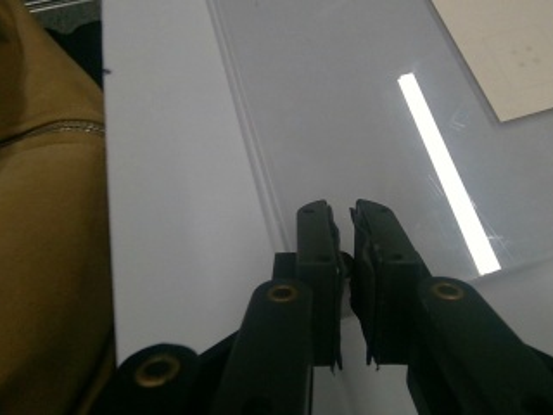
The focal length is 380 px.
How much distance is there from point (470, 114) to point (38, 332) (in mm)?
189

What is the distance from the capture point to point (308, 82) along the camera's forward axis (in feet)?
0.455

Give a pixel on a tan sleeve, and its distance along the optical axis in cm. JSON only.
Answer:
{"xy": [21, 215], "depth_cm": 17.4}

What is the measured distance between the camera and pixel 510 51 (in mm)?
133

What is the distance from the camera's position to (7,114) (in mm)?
203

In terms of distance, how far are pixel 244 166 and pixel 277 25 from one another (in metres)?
0.072

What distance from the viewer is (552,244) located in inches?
3.85

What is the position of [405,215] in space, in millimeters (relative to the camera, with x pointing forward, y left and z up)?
(109, -38, -2)

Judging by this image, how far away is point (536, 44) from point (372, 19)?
0.065 metres

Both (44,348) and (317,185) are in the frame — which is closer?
(317,185)

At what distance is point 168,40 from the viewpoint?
0.536ft

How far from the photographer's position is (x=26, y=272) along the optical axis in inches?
6.51

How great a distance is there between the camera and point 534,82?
126mm

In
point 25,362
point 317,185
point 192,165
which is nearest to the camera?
point 317,185

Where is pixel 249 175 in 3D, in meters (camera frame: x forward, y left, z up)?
(0.126, 0.009, 0.011)

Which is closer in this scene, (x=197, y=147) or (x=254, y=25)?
(x=197, y=147)

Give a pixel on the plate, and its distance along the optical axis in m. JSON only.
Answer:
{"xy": [332, 104], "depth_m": 0.132}

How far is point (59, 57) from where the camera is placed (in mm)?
224

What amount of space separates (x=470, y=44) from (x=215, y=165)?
10.6 centimetres
